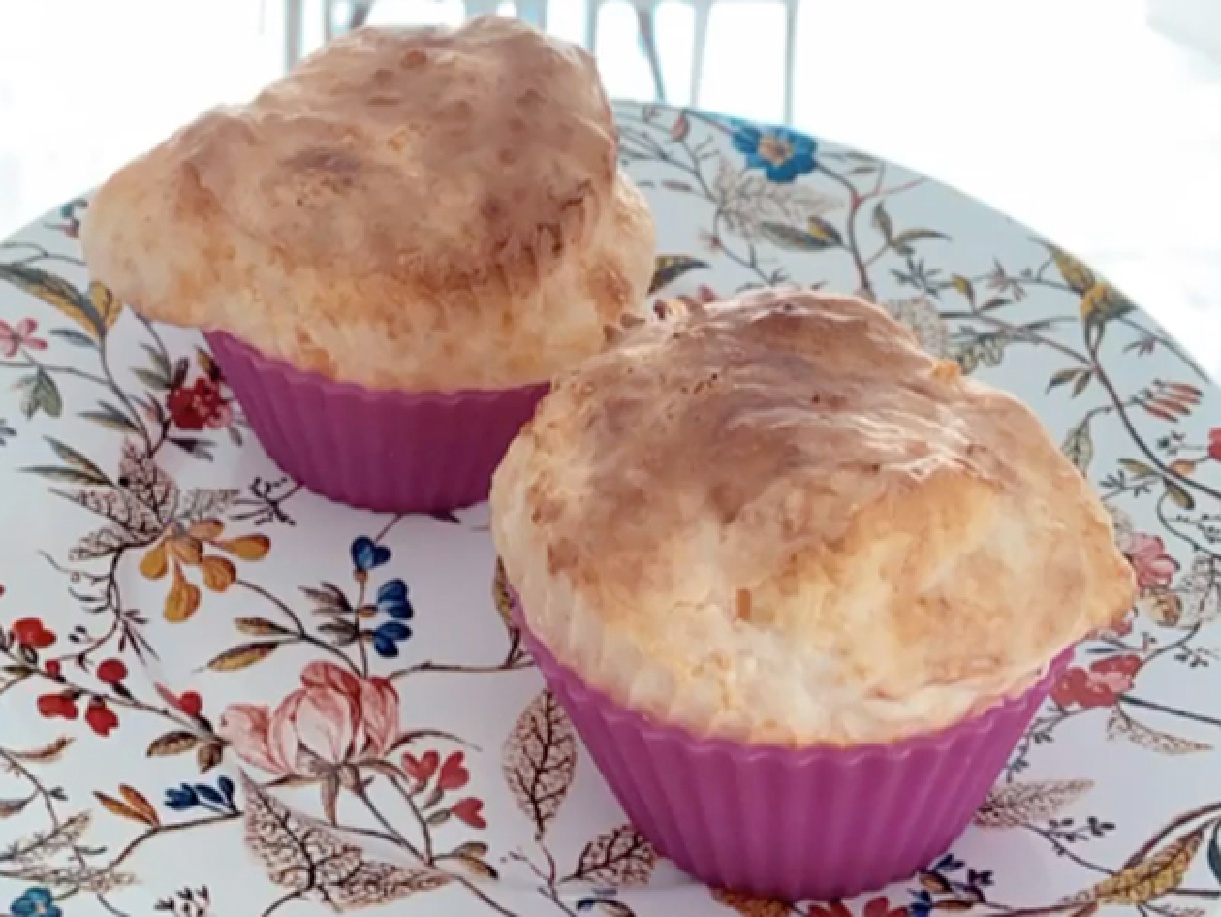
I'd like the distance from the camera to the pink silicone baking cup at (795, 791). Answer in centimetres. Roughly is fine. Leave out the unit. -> 35
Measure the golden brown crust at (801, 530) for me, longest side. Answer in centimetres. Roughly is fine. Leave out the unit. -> 8
